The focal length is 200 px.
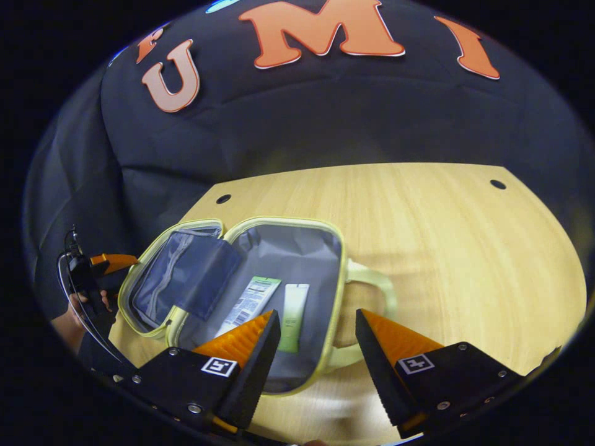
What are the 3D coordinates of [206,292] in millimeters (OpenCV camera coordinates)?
(-138, 115, 257)

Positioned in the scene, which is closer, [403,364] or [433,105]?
[403,364]

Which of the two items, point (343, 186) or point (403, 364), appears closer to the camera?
point (403, 364)

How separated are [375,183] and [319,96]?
28.6 cm

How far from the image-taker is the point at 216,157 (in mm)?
599

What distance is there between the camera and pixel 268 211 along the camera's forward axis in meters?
0.485

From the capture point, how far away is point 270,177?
2.052 feet

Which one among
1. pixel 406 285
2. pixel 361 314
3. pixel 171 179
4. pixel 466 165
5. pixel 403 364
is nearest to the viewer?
pixel 403 364

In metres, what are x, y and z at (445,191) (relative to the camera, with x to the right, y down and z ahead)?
(0.352, -0.091, 0.377)

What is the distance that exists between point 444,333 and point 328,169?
54.1cm

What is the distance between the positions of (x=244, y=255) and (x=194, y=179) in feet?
1.745

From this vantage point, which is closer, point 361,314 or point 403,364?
point 403,364

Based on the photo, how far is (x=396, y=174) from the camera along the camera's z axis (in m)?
0.471

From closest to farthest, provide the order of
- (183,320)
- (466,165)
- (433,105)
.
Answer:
1. (183,320)
2. (433,105)
3. (466,165)

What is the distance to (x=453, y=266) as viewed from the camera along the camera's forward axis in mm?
239

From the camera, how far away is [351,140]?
476 mm

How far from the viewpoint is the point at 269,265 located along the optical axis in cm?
33.5

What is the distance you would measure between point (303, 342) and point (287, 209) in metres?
0.336

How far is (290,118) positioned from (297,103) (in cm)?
5.2

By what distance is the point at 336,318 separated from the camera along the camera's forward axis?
0.175m

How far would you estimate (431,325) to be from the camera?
18.5cm

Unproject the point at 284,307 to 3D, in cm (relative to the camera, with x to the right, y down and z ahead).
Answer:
(-1.9, 13.2, 25.2)

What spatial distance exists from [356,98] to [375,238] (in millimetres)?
373
